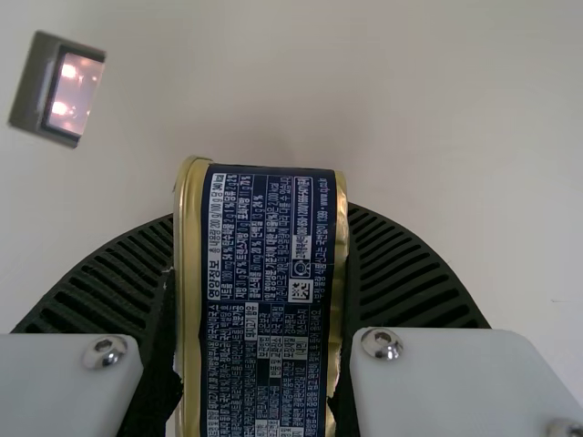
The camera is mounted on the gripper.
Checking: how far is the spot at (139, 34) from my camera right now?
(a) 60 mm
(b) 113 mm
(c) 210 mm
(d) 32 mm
c
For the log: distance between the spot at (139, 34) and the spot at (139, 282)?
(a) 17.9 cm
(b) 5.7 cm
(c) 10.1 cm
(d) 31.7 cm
a
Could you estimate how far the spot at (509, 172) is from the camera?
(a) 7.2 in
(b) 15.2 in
a
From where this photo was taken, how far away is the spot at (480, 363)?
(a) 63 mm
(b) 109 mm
a
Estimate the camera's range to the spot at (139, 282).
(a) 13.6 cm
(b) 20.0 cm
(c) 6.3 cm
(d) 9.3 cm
d
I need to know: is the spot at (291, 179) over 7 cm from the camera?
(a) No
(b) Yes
b
